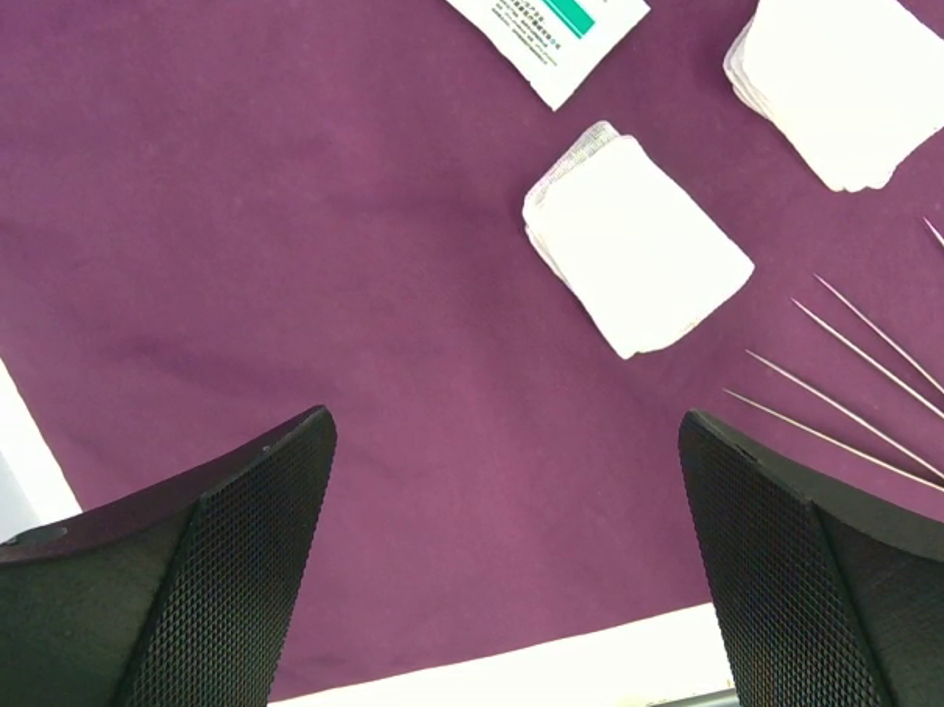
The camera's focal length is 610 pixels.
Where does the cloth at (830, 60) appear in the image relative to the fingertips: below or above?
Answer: above
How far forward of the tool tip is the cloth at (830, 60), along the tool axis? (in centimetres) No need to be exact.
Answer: 11
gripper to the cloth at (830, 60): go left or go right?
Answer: right
